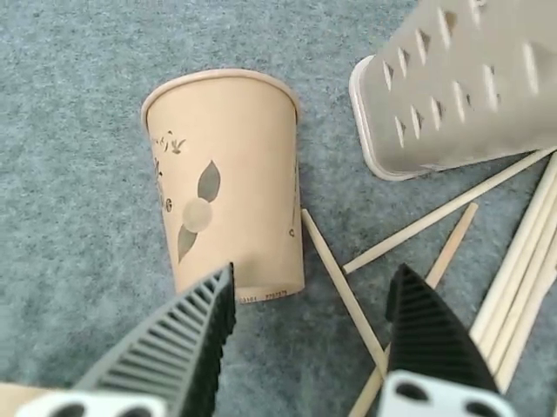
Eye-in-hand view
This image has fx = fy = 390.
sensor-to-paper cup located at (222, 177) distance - 6.1 inches
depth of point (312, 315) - 7.7 inches
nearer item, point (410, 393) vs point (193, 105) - Point (410, 393)
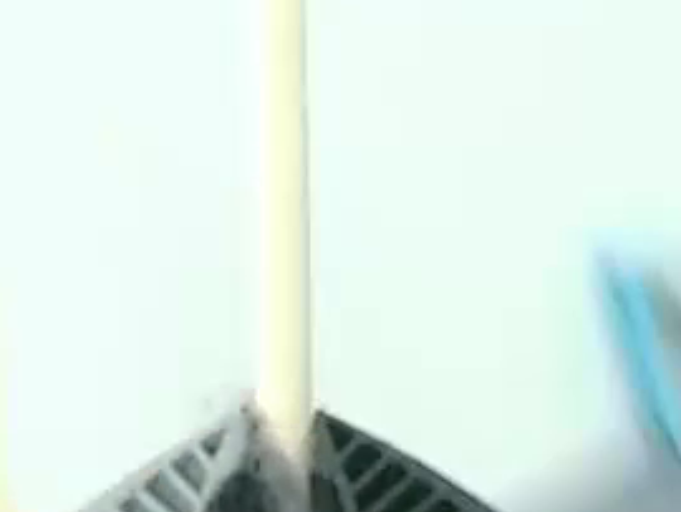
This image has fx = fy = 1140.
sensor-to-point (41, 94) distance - 19.9 inches
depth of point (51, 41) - 19.9 inches
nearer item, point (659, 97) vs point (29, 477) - Point (29, 477)
